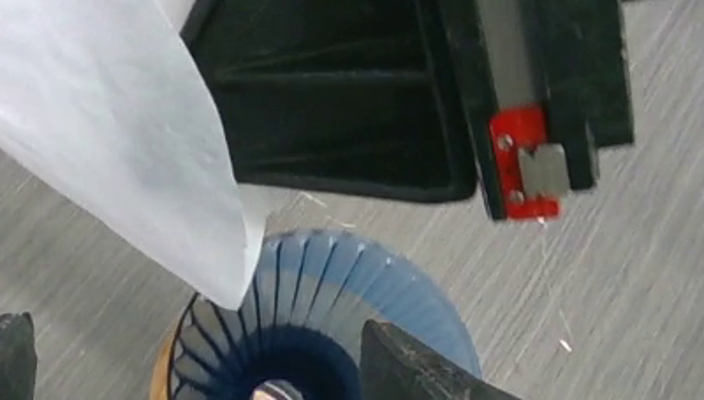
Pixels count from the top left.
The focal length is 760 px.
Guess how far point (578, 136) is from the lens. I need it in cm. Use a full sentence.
Looking through the camera, point (578, 136) is about 11.5 cm away.
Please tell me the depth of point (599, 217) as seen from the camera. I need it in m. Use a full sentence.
In camera coordinates, point (599, 217) has a depth of 0.520 m.
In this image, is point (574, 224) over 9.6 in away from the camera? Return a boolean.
true
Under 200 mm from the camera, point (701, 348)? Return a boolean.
false
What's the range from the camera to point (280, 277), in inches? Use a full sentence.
The camera sees point (280, 277) at a depth of 10.0 in.
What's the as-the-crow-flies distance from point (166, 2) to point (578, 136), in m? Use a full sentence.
The straight-line distance between point (166, 2) and point (578, 136) is 0.079 m.
